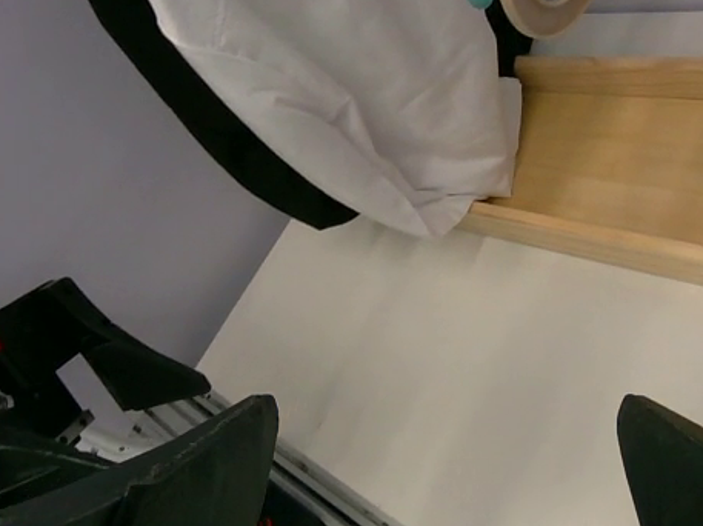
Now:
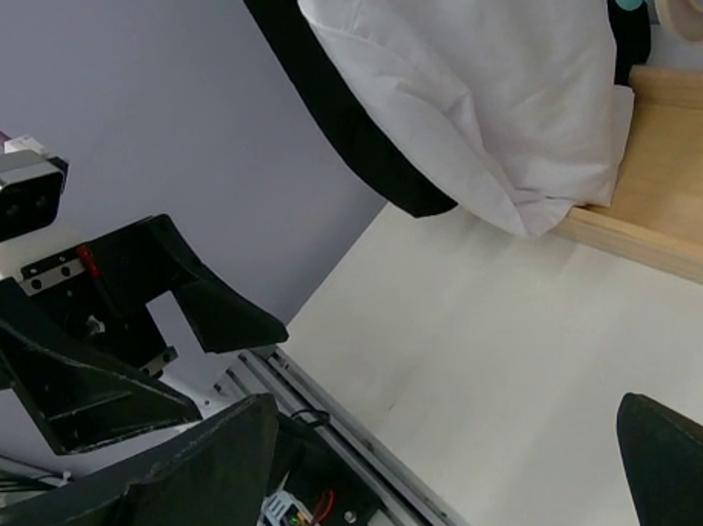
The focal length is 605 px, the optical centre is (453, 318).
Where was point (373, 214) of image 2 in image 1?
[277, 232]
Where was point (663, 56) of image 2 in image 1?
[545, 44]
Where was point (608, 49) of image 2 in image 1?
[488, 43]
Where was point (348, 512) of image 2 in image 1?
out of view
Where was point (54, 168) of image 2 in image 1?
moved
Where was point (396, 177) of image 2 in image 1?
[292, 192]
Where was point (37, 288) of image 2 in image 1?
moved
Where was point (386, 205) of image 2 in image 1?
[290, 221]
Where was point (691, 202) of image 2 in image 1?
[586, 184]
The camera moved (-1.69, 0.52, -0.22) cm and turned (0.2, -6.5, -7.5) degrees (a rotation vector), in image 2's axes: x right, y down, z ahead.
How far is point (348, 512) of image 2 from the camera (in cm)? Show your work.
In image 1: out of view, so can't triangulate
Depth by eye ≈ 68.6 cm
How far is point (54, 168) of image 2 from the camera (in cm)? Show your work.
In image 1: it moved, so can't triangulate
Depth by eye ≈ 33.8 cm
